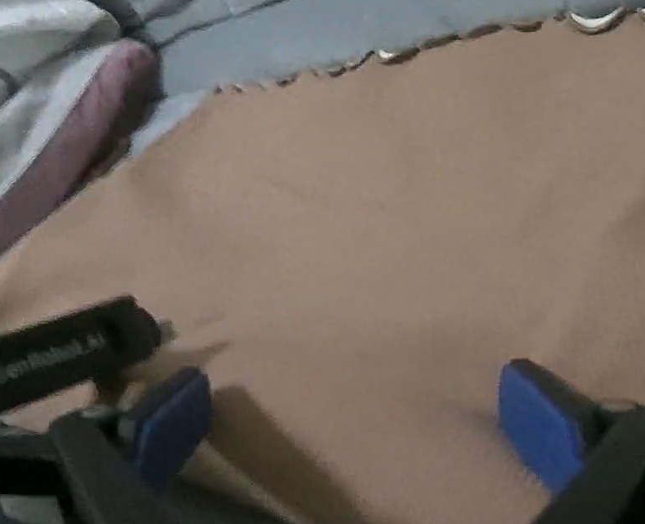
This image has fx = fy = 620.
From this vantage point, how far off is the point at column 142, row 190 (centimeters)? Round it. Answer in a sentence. The distance between the lens and the point at column 142, row 190 is 32cm.
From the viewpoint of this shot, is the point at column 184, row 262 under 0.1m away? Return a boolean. False
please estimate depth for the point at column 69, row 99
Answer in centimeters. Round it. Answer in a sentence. Relative to the camera, the point at column 69, row 99 sits at a depth of 49cm.
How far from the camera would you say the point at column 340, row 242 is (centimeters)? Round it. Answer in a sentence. Along the camera's viewing axis, the point at column 340, row 242 is 22cm out.
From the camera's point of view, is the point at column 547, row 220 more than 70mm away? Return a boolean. True
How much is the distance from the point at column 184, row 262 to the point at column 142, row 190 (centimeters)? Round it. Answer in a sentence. The Euclidean distance from the point at column 184, row 262 to the point at column 142, row 190 measures 9cm.
